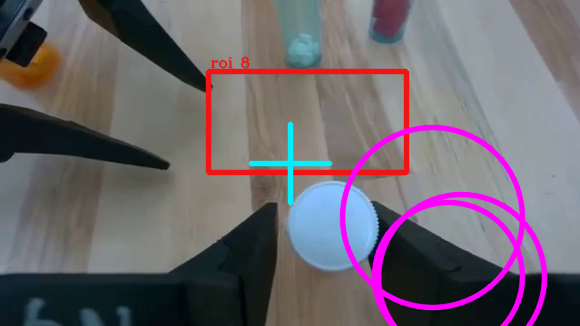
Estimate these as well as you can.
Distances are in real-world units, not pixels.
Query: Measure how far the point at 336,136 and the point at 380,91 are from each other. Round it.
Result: 4 cm
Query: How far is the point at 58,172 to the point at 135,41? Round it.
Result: 10 cm
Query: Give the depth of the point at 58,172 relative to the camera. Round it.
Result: 18 cm
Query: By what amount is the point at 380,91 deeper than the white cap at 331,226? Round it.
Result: 9 cm
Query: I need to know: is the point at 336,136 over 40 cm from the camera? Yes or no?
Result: no
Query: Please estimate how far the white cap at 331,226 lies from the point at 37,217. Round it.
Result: 18 cm
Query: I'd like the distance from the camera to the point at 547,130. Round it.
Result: 15 cm
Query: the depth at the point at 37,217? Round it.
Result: 16 cm
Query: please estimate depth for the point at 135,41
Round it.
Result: 14 cm
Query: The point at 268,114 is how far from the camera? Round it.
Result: 17 cm
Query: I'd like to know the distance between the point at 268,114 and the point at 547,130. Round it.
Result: 15 cm
